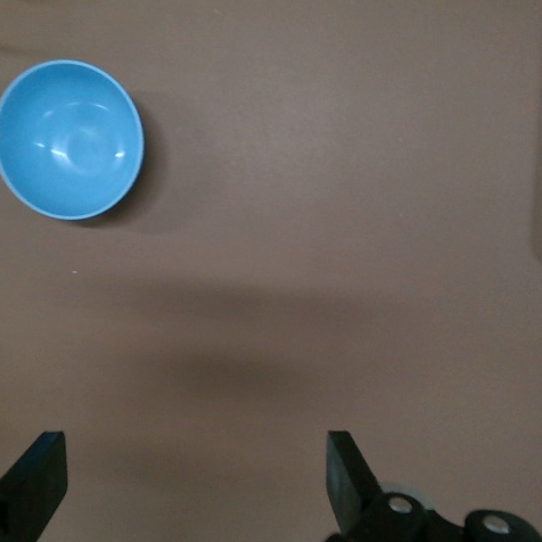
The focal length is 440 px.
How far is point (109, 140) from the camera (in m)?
0.418
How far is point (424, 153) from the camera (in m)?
0.409
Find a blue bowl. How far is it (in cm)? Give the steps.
Pixel: (68, 138)
Opposite edges: (67, 60), (67, 219)
Apparent size = 219 - 60 = 159 px
True size ≈ 13.7 cm
Distance = focal length * true size / apparent size = 440 * 13.7 / 159 = 37.9 cm
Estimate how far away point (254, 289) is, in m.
0.441
